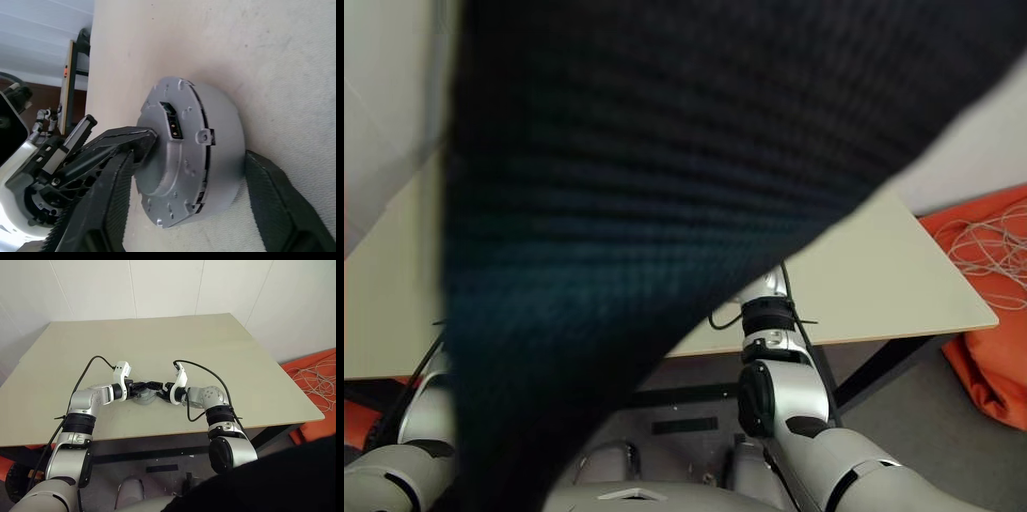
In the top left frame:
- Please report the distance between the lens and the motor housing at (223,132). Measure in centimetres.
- 9.5 cm.
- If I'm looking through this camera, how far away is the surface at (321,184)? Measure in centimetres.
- 7.7 cm.
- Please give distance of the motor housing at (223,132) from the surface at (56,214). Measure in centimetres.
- 12.6 cm.
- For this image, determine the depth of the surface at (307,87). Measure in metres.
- 0.085 m.
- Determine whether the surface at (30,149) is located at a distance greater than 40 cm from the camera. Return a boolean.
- False
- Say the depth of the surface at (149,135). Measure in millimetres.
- 115 mm.
